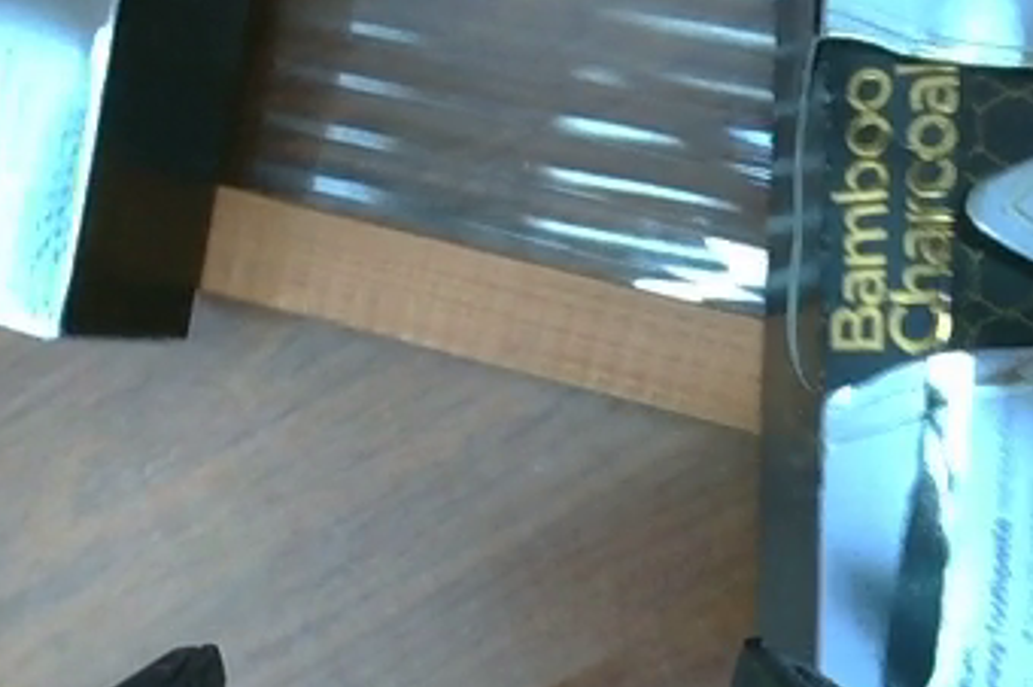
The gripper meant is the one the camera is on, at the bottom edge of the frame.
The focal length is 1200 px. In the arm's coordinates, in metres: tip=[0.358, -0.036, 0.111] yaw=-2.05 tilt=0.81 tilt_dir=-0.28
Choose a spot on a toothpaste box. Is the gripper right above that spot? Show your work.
Toothpaste box: pixel (53, 13)
Spot straight below the gripper: (577, 575)
Offset right in the image ≈ -0.071 m
Offset up in the image ≈ 0.094 m
Image right, in the arm's axes = (cos(yaw), sin(yaw)) = (cos(-2.05), sin(-2.05)) = (-0.461, -0.887)
Image up, in the arm's axes = (-sin(yaw), cos(yaw)) = (0.887, -0.461)
Move = offset right × image right + offset up × image up = -0.071 × (-0.461, -0.887) + 0.094 × (0.887, -0.461) = (0.116, 0.020) m
Goal = tip + move = (0.358, -0.036) + (0.116, 0.020) = (0.474, -0.016) m
Distance to move = √(0.116² + 0.020²) = 0.118 m
Lined up (within 0.02 m)? 0.118 ≥ 0.02, so no
